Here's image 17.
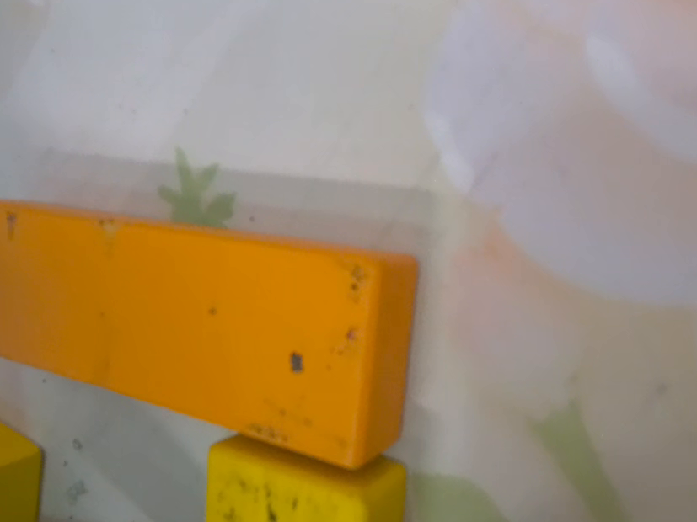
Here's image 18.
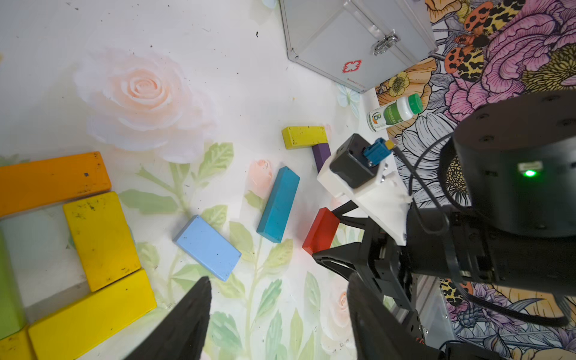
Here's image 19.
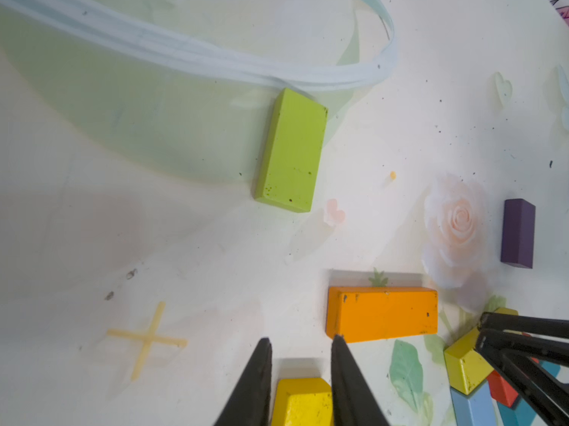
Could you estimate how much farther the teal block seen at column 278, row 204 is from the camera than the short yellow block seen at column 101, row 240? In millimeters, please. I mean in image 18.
The teal block seen at column 278, row 204 sits 107 millimeters further back.
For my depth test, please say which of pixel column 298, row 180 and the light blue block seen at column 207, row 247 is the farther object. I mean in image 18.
Pixel column 298, row 180 is more distant.
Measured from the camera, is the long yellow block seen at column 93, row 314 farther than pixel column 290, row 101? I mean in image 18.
Nope.
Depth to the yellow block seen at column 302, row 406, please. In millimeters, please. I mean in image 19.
I'd say 138 millimeters.
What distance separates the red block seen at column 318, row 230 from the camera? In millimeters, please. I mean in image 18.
It's roughly 262 millimeters from the lens.
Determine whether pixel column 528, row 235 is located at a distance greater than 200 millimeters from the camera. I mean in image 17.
Nope.
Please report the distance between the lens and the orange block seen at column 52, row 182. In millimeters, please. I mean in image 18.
I'd estimate 136 millimeters.
